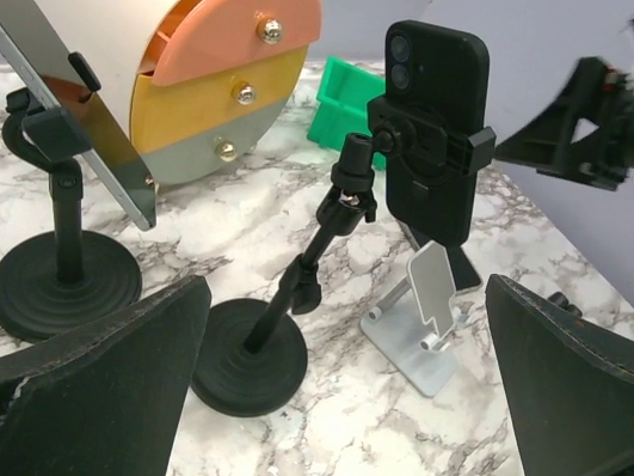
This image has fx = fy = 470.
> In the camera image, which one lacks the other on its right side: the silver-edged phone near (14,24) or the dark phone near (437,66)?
the dark phone
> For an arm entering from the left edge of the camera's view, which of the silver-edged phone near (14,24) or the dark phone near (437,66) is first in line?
the silver-edged phone
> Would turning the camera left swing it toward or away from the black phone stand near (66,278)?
toward
